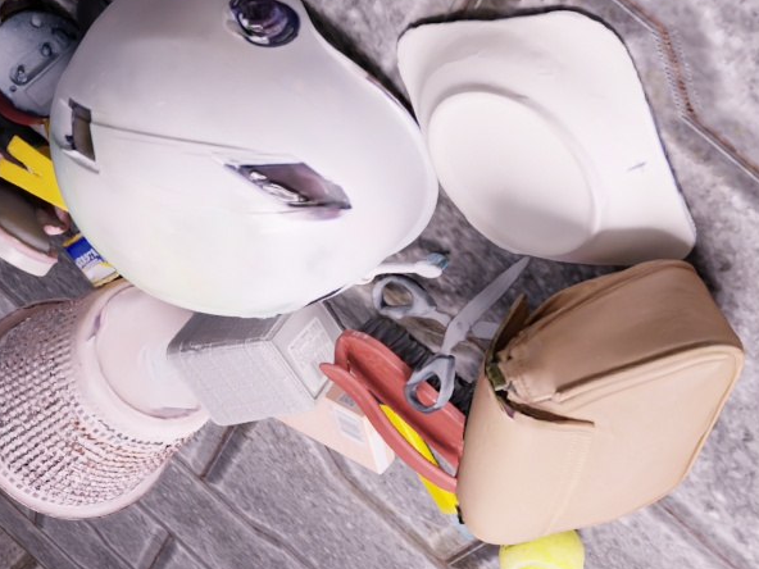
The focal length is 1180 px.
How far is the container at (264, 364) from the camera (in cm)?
95.2
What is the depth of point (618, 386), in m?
0.620
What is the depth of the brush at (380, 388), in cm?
88.0
